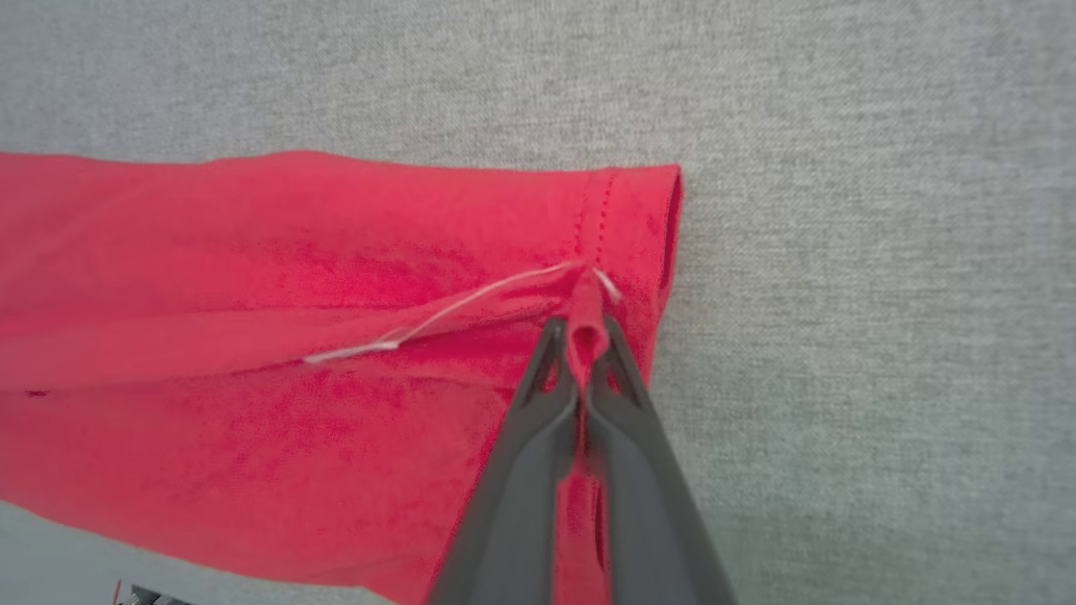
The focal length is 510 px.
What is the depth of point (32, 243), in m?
0.171
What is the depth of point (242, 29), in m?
0.159
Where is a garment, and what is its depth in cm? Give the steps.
Location: (126, 294)
Opposite edges: (273, 578), (289, 152)
Size in the image = √((289 − 273)² + (578 − 152)²) = 426 px
Actual size ≈ 12.9 cm
Depth = focal length × actual size ÷ size in the image = 510 × 12.9 ÷ 426 = 15.4 cm
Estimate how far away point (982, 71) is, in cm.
10.2
